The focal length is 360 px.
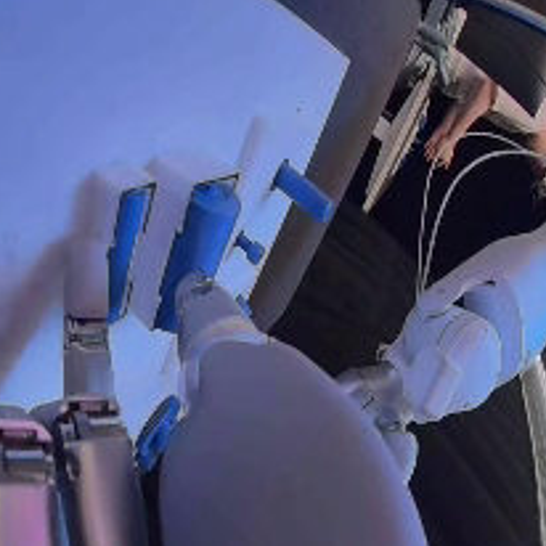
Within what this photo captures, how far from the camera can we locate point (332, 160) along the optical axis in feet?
1.559

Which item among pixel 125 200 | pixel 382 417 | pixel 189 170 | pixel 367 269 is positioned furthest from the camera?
pixel 367 269

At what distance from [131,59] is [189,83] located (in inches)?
1.39

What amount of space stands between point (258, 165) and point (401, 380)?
0.827 ft

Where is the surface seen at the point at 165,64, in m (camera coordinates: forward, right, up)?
(0.120, -0.034, 0.062)

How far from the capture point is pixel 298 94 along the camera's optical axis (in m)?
0.246

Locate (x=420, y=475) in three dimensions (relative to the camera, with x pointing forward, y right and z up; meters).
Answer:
(1.247, 0.591, -0.560)

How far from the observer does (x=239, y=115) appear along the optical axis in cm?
18.6

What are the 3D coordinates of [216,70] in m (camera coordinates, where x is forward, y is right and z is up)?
(0.150, -0.020, 0.071)

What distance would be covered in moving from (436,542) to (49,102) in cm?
143.7

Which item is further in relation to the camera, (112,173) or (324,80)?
(324,80)

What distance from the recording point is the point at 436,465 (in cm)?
134.4

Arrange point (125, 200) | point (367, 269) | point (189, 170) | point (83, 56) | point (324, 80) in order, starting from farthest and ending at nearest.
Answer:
point (367, 269), point (324, 80), point (189, 170), point (125, 200), point (83, 56)

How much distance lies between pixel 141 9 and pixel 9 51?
46 mm

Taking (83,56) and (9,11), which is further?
(83,56)

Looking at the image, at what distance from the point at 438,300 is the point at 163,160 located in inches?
13.62

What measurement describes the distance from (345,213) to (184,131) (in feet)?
7.522

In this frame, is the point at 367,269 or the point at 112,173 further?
the point at 367,269

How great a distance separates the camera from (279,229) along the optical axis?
40.4 cm

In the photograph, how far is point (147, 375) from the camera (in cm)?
24.7

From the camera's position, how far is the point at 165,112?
13.1 cm

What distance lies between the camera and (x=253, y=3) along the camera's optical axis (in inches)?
6.04

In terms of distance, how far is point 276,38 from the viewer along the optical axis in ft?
0.614
